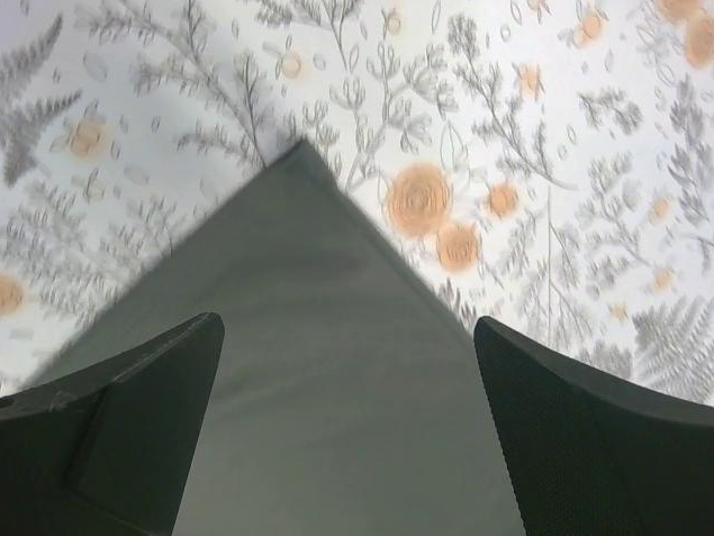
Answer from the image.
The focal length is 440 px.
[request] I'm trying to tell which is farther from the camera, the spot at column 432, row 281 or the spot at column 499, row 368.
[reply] The spot at column 432, row 281, I'd say.
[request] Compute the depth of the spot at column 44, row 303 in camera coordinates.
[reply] About 199 mm.
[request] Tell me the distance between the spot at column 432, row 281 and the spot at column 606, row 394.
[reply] My estimate is 184 mm.
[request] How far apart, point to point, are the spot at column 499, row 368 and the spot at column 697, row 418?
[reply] Somewhere around 60 mm.
